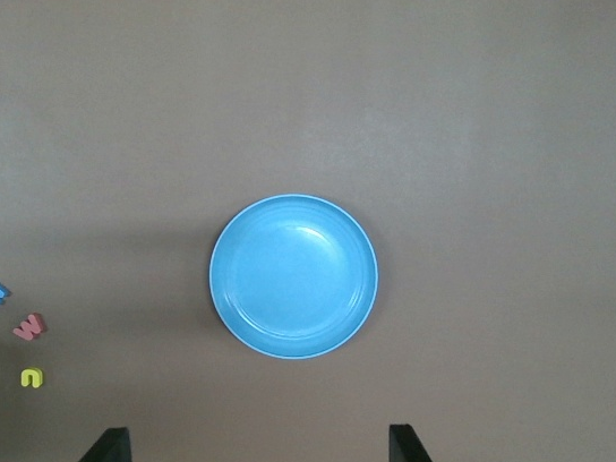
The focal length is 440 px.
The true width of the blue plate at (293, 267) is 19.8 centimeters.
